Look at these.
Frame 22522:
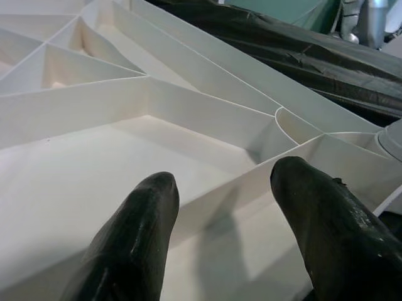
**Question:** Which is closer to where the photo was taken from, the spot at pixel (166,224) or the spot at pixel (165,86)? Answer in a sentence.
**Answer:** The nearer one is the spot at pixel (166,224).

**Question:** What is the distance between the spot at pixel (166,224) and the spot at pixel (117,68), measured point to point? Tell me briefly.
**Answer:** Around 14.8cm, point to point.

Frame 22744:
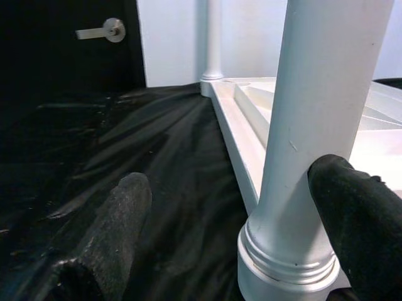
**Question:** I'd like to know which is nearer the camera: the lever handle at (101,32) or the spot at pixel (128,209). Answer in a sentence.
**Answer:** The nearer one is the spot at pixel (128,209).

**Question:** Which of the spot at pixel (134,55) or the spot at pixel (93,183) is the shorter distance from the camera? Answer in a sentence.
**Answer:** It looks like the spot at pixel (93,183) is nearer.

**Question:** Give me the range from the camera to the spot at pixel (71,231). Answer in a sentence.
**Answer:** That's 6.3cm.

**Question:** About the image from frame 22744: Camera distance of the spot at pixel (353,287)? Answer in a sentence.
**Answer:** The depth is 7.1cm.

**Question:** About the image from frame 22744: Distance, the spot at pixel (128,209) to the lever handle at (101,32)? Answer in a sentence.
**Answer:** That's roughly 68.8cm.

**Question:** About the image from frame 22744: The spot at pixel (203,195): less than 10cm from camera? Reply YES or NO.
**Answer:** NO

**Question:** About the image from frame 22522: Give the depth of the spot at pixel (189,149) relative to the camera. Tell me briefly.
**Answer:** Maybe 18.2cm.

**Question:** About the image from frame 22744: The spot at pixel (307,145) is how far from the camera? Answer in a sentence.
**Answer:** I'd say 10.4cm.

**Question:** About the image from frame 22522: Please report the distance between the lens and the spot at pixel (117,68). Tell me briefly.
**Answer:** Roughly 19.2cm from the viewpoint.

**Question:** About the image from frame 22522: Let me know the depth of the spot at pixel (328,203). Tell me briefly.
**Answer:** Around 6.8cm.

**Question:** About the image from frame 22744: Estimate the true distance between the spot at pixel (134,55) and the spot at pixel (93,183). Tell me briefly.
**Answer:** Looks like 44.6cm.

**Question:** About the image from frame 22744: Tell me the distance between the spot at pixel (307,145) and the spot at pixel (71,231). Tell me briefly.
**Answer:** Best guess: 8.9cm.

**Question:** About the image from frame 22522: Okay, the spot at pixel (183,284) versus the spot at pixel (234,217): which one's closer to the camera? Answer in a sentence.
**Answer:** The spot at pixel (183,284) is closer to the camera.

